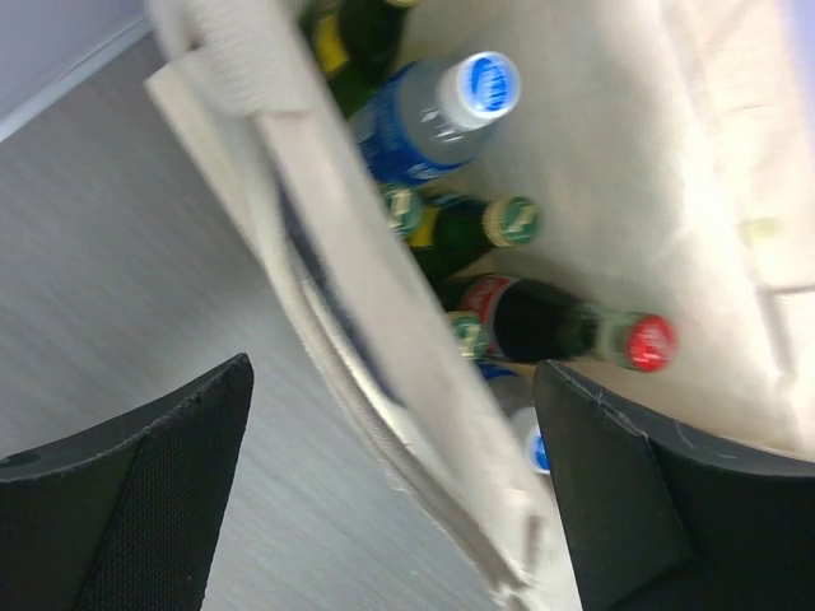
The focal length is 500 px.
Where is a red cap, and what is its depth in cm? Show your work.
Location: (652, 337)
Endpoints: (651, 315), (651, 372)
Size in pixels = 372 - 315 = 57 px
Actual size ~ 2.6 cm
Distance = focal length * actual size / size in pixels = 500 * 2.6 / 57 = 22.8 cm
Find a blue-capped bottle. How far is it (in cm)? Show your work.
Location: (428, 121)
Endpoints: (414, 62), (465, 163)
Size in pixels = sqrt((465 - 414)**2 + (163 - 62)**2) = 113 px
Actual size ~ 5.8 cm
Distance = focal length * actual size / size in pixels = 500 * 5.8 / 113 = 25.7 cm
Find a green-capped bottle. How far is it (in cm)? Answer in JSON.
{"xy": [462, 228], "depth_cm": 29.5}
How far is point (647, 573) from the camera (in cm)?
8.4
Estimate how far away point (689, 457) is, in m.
0.075
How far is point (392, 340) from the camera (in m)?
0.150
